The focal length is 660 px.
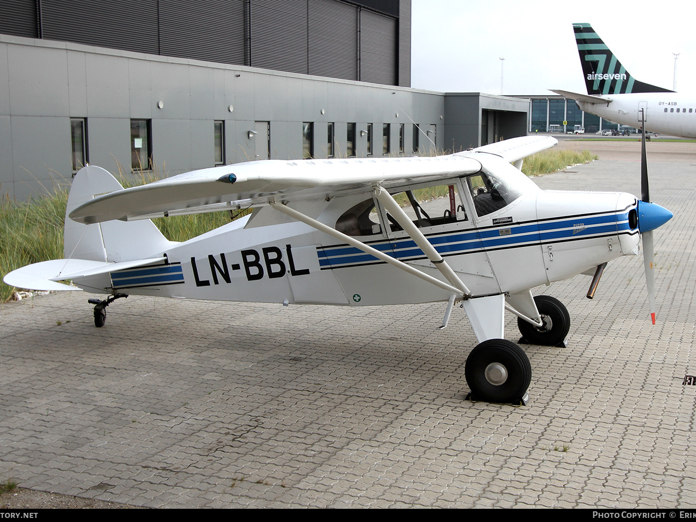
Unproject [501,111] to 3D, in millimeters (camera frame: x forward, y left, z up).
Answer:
(46287, -10832, 10578)

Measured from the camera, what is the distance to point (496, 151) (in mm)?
8152

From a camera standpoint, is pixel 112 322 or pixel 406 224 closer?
pixel 406 224

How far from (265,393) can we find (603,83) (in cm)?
5049

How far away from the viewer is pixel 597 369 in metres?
7.00

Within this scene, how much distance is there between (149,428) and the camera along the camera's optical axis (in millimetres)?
5598

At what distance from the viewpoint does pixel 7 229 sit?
11.2m

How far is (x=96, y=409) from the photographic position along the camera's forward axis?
6.01m

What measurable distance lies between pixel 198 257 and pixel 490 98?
35.1m

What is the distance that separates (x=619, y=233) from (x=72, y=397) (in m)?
5.40

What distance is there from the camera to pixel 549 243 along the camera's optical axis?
6.31m

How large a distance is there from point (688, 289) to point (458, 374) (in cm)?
570

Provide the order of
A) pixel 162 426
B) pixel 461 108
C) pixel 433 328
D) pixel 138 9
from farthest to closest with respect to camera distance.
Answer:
pixel 461 108 → pixel 138 9 → pixel 433 328 → pixel 162 426

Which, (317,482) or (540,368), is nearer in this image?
(317,482)

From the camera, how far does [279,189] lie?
14.7ft

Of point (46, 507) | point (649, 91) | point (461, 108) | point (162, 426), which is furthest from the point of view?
point (649, 91)

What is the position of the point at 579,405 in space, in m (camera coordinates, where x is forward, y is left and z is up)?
(6.03, -2.13, -1.33)

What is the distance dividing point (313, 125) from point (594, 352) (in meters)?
20.0

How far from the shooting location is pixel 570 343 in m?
7.92

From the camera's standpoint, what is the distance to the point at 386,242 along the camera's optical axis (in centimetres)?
676

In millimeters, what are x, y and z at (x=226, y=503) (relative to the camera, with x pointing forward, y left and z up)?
(4342, 803, -1604)

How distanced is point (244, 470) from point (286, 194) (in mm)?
2233
